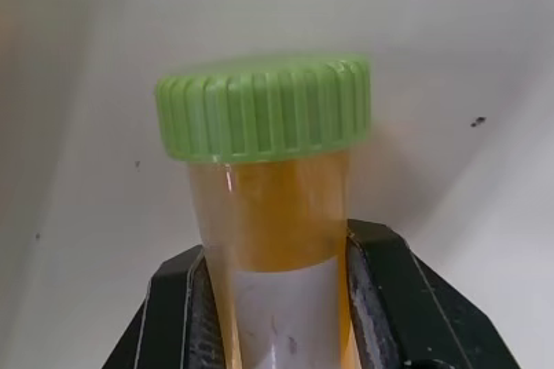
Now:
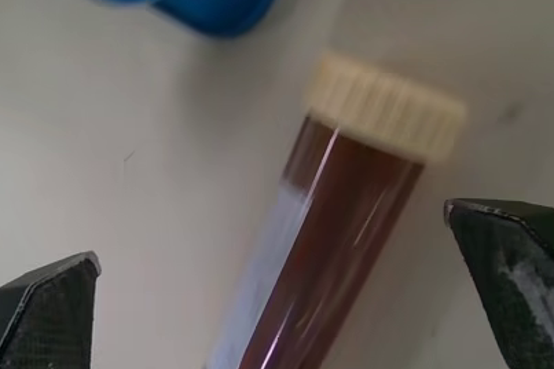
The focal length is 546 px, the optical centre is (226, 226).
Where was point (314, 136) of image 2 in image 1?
moved
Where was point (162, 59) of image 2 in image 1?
out of view
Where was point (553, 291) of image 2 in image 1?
on the gripper
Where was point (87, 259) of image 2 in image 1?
on the gripper
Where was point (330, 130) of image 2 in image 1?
moved
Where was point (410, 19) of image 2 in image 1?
out of view
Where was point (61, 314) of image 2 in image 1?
on the gripper
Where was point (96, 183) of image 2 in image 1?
out of view
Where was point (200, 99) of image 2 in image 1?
out of view
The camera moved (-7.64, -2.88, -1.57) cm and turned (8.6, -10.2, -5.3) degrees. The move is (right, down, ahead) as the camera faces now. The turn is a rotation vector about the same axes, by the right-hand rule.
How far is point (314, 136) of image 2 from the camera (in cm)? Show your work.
In image 1: it moved, so can't triangulate
Depth ≈ 11.4 cm
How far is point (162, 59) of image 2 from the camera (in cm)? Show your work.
In image 1: out of view, so can't triangulate
Depth ≈ 14.7 cm
